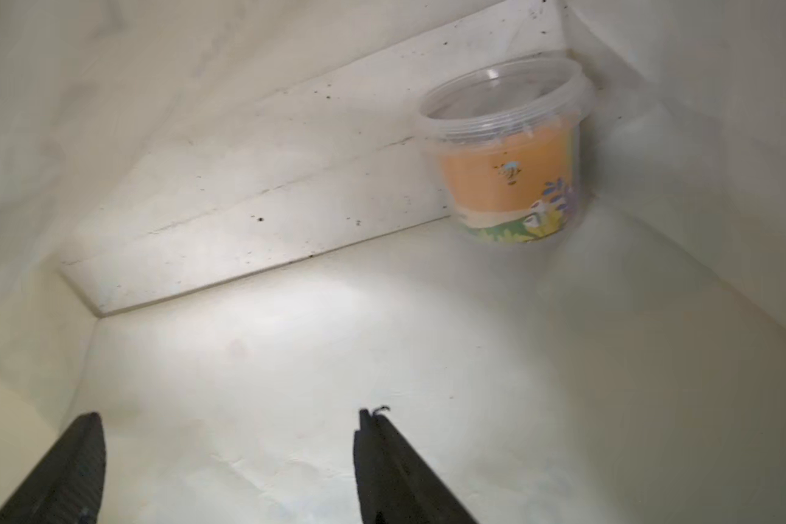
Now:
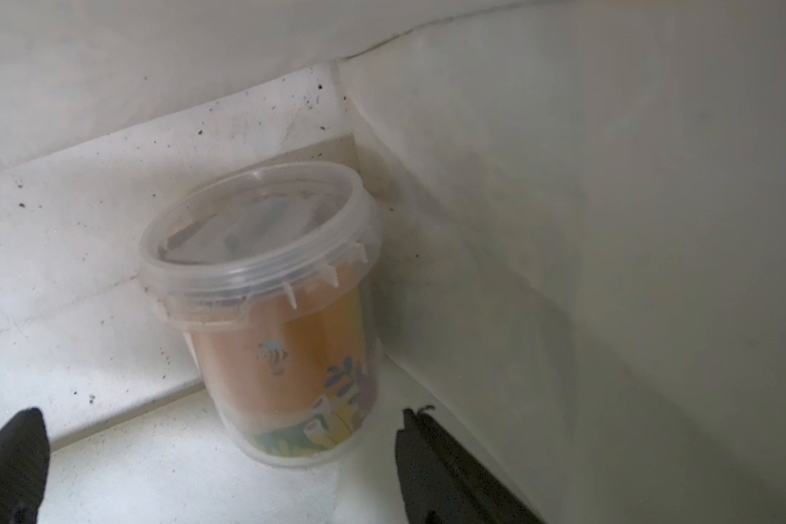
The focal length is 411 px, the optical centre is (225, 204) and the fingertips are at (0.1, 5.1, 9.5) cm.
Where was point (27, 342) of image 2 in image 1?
[323, 184]
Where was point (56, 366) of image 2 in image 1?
[338, 200]
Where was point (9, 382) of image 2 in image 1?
[310, 208]
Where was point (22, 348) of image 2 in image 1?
[319, 187]
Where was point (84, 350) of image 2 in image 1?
[355, 192]
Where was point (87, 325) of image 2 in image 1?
[358, 176]
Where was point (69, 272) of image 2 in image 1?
[350, 141]
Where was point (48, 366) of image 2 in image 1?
[333, 199]
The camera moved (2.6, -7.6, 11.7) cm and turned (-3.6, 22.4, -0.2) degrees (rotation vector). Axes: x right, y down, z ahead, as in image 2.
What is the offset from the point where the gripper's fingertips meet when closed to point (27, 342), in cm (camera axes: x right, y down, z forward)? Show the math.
Same point in image 1: (323, 184)
Lens distortion: small
Corrected for the turn = (323, 184) rotated by (3.6, -22.4, 0.2) degrees = (160, 158)
Parallax in y = 158 - 342 = -184 px
Pixels from centre = 158 - 204 = -46 px
Depth = (focal length × move down - pixels from centre × move ahead) / parallax = (411 × (-7.6) - (-46) × 11.7) / (-184) = (-3123.6 - (-538.2)) / (-184) = -2585.4 / (-184) = 14.1 cm
Right of the camera ≈ -6.8 cm
Down from the camera ≈ 4.4 cm
Offset = (right, down, depth) - fingertips = (-6.8, 4.4, 14.1) - (0.1, 5.1, 9.5) = (-6.9, -0.7, 4.6) cm
Is that point where the fingertips would close? no
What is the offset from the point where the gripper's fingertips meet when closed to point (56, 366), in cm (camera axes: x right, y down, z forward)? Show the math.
Same point in image 1: (338, 200)
Lens distortion: small
Corrected for the turn = (338, 200) rotated by (3.6, -22.4, 0.2) degrees = (174, 174)
Parallax in y = 174 - 366 = -192 px
Pixels from centre = 174 - 204 = -30 px
Depth = (focal length × move down - pixels from centre × move ahead) / parallax = (411 × (-7.6) - (-30) × 11.7) / (-192) = (-3123.6 - (-351)) / (-192) = -2772.6 / (-192) = 14.4 cm
Right of the camera ≈ -5.9 cm
Down from the camera ≈ 5.3 cm
Offset = (right, down, depth) - fingertips = (-5.9, 5.3, 14.4) - (0.1, 5.1, 9.5) = (-6.0, 0.2, 4.9) cm
Is that point where the fingertips would close? no
